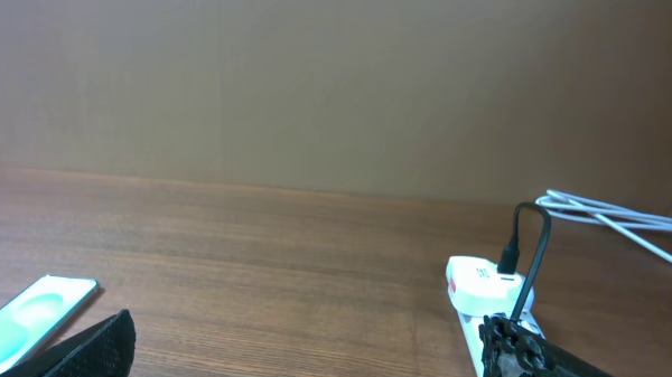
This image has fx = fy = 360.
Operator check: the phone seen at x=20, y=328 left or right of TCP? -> left
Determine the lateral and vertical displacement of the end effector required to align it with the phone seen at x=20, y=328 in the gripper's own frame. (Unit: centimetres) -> left by 26.3, down by 16.9
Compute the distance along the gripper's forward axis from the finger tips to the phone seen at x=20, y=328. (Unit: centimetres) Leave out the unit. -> 17.4
